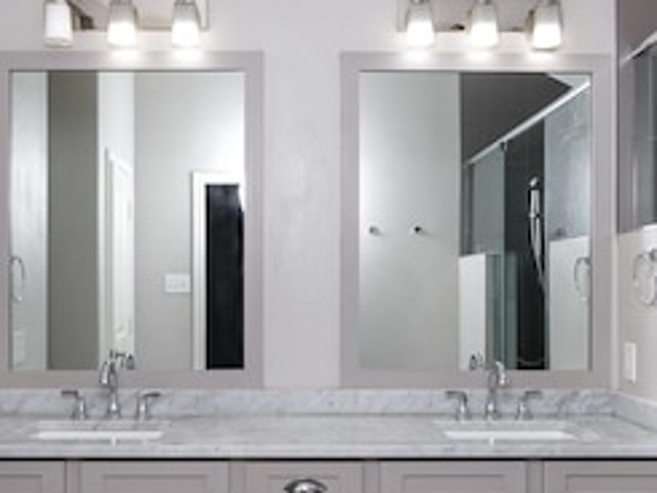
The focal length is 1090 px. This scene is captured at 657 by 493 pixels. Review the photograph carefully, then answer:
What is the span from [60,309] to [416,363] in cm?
118

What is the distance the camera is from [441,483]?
2981 millimetres

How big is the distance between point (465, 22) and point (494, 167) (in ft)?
1.57

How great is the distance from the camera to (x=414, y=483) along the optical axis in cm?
298

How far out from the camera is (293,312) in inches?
141

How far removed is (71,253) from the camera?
355cm

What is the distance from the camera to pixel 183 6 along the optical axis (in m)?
3.50

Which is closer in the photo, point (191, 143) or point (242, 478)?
point (242, 478)

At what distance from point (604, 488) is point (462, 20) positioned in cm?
156

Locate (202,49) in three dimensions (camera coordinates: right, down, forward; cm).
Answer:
(-41, -64, 358)

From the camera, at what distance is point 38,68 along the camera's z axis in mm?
3554

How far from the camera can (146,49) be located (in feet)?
11.7

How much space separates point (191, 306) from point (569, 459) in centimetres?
131

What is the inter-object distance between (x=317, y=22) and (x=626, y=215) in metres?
1.18

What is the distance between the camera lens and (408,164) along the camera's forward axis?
359 cm

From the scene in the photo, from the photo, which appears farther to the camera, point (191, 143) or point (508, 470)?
point (191, 143)

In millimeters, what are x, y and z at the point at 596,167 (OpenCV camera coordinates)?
(872, -255, 3596)

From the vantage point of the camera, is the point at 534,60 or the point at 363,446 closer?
the point at 363,446

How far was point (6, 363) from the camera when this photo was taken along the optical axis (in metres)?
3.53

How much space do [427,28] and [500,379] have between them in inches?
45.4

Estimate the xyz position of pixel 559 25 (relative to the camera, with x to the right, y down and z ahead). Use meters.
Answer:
(0.74, -0.71, 3.55)
